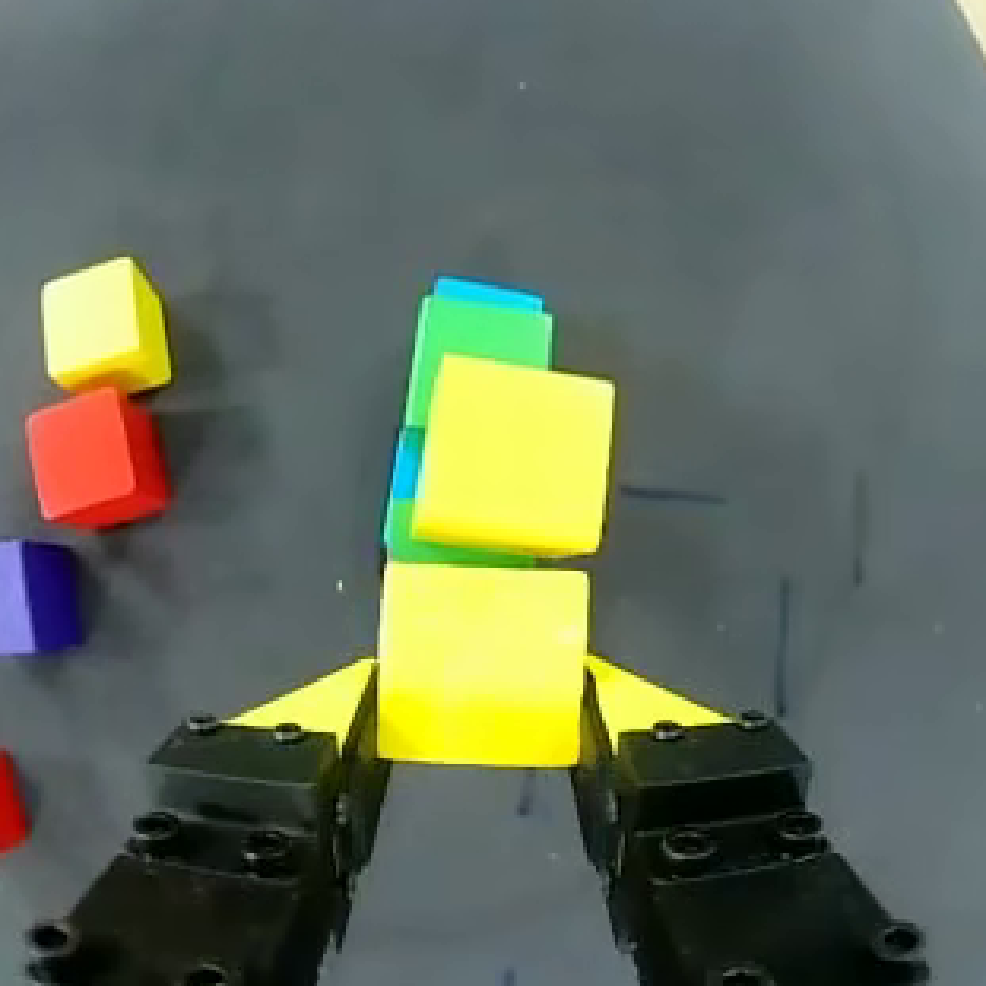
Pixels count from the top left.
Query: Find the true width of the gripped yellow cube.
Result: 3.2 cm
